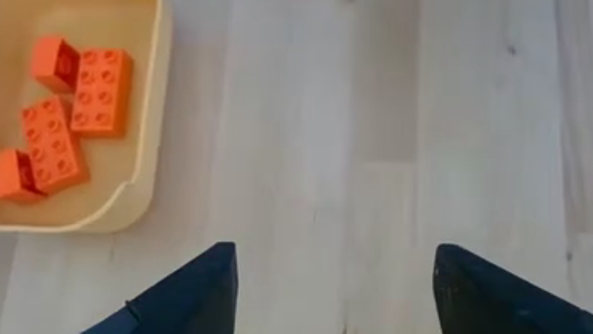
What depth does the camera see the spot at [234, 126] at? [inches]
Its depth is about 14.9 inches.
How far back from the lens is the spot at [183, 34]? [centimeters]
Around 40.4 centimeters.
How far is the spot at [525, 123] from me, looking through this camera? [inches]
Maybe 14.1 inches.
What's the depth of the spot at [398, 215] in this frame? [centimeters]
Maybe 34.8 centimeters.
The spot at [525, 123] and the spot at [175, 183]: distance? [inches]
Approximately 9.8 inches.
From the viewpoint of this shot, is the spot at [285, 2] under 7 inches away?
nope
